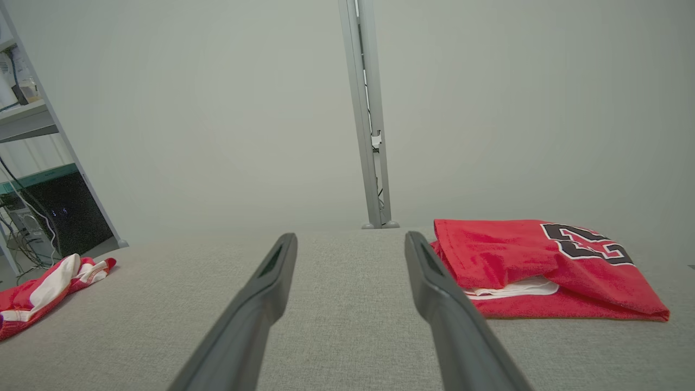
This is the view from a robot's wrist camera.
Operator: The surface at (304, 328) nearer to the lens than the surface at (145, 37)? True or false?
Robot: true
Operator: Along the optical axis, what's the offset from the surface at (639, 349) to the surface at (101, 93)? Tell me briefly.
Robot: Something like 57 cm.
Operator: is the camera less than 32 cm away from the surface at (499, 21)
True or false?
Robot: false
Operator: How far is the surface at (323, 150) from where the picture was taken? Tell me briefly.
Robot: Close to 74 cm.
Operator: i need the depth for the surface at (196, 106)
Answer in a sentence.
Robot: The surface at (196, 106) sits about 75 cm away.
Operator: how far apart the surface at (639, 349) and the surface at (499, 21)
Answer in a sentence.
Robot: It's about 62 cm.
